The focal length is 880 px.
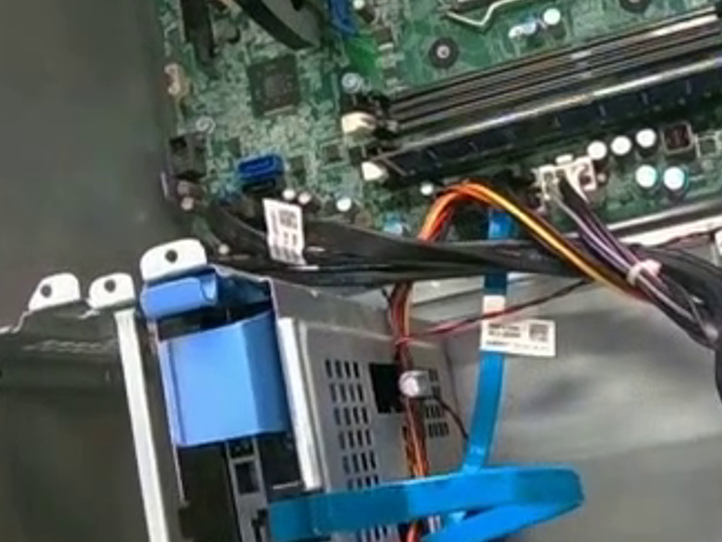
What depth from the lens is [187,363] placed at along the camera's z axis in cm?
21.4

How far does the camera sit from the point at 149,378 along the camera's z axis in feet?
0.73

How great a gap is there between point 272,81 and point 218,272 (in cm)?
18.2

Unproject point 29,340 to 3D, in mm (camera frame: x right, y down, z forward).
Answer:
(-88, 19, 248)

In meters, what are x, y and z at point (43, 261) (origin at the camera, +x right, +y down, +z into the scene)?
(-0.099, -0.002, 0.294)

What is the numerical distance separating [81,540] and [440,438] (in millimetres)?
121

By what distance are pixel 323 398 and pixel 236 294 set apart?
34 millimetres

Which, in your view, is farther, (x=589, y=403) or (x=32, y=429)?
(x=589, y=403)

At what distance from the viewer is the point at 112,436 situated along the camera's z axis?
12.10 inches

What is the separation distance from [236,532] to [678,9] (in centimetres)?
24.2

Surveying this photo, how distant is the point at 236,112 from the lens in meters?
0.38

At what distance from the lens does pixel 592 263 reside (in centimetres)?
26.6

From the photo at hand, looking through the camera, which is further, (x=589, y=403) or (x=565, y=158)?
(x=589, y=403)

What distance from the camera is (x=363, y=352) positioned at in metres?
0.26

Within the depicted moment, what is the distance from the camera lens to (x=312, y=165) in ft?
1.21

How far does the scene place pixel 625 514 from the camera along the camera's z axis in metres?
0.32

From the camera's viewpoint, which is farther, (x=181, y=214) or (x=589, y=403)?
(x=181, y=214)

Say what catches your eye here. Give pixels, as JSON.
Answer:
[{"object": "blue data cable", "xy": [440, 505]}]
